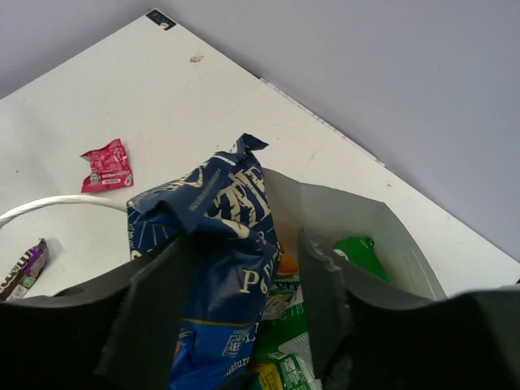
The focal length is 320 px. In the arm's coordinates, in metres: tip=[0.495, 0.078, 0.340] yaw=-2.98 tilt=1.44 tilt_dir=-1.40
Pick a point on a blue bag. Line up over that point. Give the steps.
Blue bag: pixel (221, 202)
Where the gripper would land: (247, 237)
Gap right in the picture ≈ -0.013 m
Gap up in the picture ≈ 0.016 m
Picture right, in the arm's axes = (cos(yaw), sin(yaw)) = (cos(-2.98), sin(-2.98)) = (-0.987, -0.161)
Picture up, in the arm's axes = (-sin(yaw), cos(yaw)) = (0.161, -0.987)
Move = gap right · picture right + gap up · picture up = -0.013 · (-0.987, -0.161) + 0.016 · (0.161, -0.987) = (0.015, -0.014) m
Goal = tip + move = (0.495, 0.078) + (0.015, -0.014) = (0.510, 0.064) m
Length of the move = √(0.015² + (-0.014)²) = 0.021 m
Lined up before moving (within 0.02 m)? 0.021 ≥ 0.02, so no
